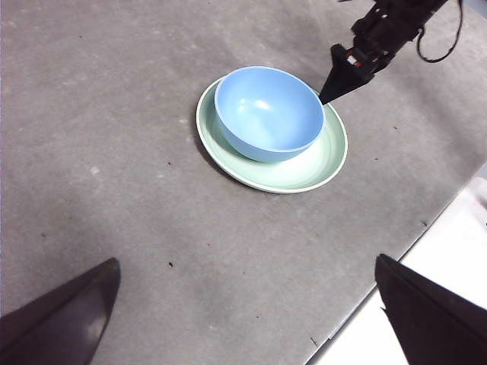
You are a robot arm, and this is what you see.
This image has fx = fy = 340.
Increasing the gripper's distance from the plate located at (319, 160) requires a lateral move to the left.
To come in line with the gripper, the bowl located at (268, 113) has to travel across the image to the left.
